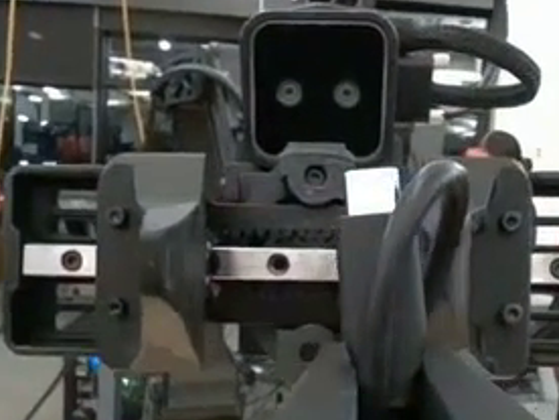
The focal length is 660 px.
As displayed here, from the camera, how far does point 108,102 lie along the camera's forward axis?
4538mm

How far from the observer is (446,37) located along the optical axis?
22.0 cm

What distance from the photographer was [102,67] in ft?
14.856

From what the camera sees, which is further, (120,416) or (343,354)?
(120,416)

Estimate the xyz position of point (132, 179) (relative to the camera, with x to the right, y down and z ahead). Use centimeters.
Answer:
(-4.0, -0.8, 18.4)

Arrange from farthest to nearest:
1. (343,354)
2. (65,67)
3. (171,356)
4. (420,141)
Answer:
(65,67) → (420,141) → (171,356) → (343,354)

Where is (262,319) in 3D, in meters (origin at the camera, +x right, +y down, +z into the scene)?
(-0.005, 0.034, 0.199)

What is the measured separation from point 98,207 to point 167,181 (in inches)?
0.88

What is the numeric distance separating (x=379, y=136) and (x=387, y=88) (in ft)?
0.052

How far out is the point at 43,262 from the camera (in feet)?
0.641

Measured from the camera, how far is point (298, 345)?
0.660ft

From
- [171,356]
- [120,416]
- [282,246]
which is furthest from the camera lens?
[120,416]

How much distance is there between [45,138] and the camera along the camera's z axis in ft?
14.897

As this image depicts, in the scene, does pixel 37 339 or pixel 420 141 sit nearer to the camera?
pixel 37 339

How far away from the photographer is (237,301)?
199mm

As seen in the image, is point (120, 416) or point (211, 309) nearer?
point (211, 309)

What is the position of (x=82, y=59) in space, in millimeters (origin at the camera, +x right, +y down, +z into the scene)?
(-1313, -992, 4542)

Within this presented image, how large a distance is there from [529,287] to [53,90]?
4.705 m

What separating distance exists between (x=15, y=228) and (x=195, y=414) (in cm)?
41.1

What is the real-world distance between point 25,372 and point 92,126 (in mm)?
1821

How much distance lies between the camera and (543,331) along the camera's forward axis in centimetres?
20.1

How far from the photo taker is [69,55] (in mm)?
4540

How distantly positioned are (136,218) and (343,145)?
0.076 m
